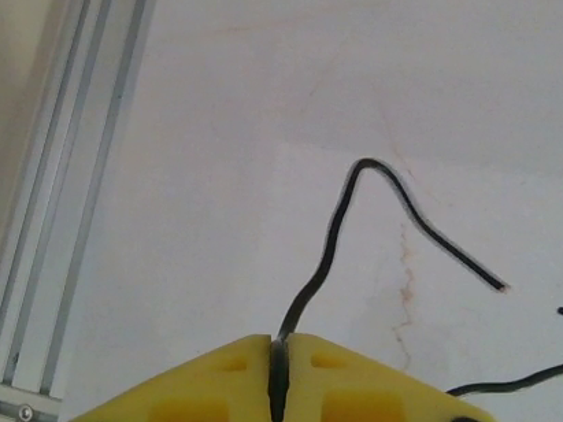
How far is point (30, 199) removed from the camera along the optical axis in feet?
1.278

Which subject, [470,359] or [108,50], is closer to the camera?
[470,359]

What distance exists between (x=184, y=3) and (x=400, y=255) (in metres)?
0.231

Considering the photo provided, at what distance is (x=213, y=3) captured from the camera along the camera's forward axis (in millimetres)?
371

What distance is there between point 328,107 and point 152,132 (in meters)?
0.120

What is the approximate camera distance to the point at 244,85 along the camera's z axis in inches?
14.01

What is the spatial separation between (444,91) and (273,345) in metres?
0.278

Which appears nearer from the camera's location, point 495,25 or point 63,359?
point 495,25

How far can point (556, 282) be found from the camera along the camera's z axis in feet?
0.984

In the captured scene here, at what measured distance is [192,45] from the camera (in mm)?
369

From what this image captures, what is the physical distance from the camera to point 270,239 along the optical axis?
0.335 metres

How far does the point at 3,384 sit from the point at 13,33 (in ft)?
0.825

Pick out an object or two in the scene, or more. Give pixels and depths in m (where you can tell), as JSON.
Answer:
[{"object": "separate black cable", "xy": [340, 213]}, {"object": "aluminium rail", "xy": [93, 151], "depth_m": 0.377}]

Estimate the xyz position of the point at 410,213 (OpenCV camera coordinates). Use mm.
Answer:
(76, 1, 321)

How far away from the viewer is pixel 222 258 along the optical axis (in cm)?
33.9

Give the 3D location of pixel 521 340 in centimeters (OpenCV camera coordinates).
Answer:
(12.9, 6.9, 29.9)

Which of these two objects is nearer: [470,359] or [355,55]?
[470,359]

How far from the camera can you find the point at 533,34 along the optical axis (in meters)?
0.323
